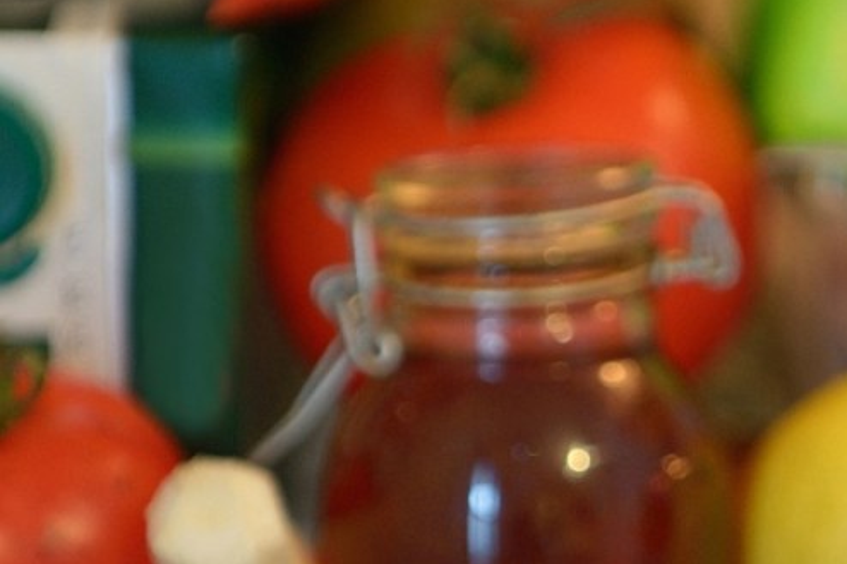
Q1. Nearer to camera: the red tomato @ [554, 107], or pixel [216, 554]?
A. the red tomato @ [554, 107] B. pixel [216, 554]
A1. B

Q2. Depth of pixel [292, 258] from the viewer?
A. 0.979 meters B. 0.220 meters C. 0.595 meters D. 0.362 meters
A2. C

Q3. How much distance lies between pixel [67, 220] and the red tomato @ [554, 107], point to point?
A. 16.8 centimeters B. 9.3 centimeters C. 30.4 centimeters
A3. B

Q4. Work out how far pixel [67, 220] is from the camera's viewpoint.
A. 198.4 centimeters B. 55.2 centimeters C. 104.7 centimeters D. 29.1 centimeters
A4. B

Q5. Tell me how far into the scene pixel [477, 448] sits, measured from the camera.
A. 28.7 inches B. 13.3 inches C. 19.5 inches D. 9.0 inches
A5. C

